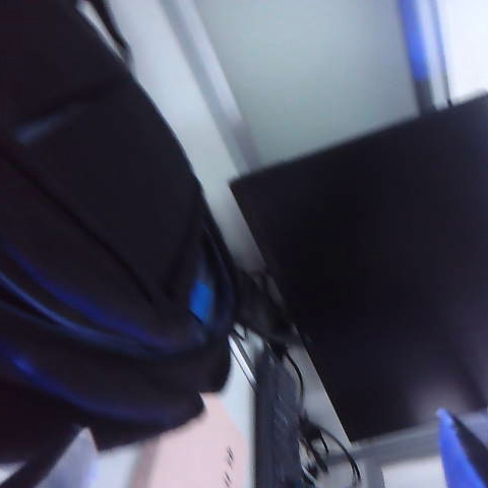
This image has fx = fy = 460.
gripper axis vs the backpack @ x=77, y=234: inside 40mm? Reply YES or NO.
NO
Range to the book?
446mm
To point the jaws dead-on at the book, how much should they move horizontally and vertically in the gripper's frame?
94mm left, 307mm down
